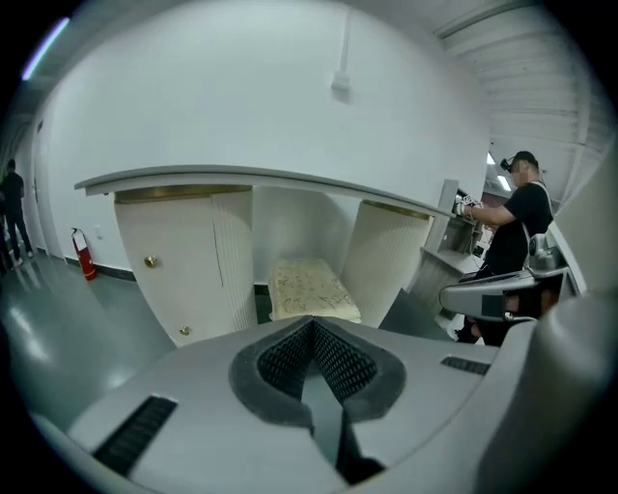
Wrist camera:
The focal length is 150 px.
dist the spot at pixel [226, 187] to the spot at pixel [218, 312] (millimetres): 324
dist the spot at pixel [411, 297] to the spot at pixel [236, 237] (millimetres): 1398
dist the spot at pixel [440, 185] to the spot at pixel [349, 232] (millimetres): 877
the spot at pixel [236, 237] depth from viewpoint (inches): 13.4
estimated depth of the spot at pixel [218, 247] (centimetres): 29.6
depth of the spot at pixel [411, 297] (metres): 1.091
